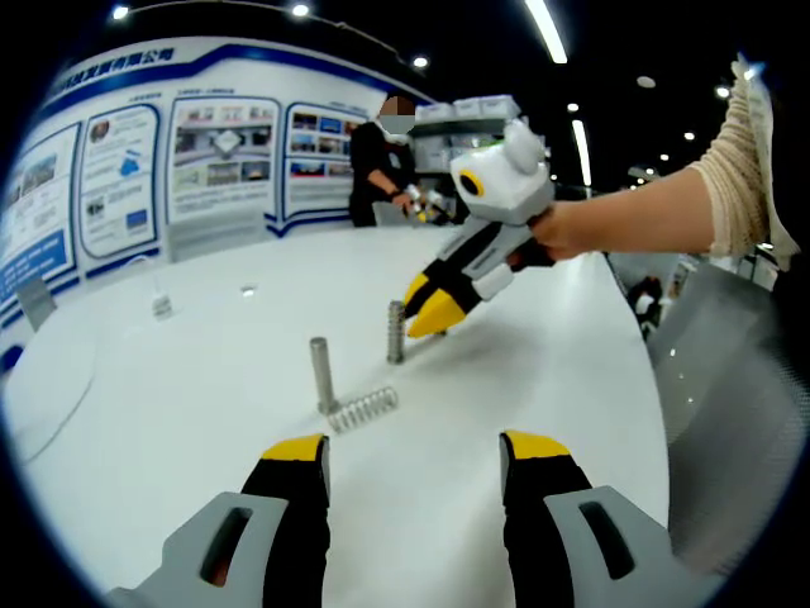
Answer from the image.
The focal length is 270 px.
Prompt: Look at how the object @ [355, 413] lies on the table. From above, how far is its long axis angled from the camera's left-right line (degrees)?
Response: 40

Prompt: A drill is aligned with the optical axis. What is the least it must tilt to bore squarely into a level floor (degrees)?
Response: 68

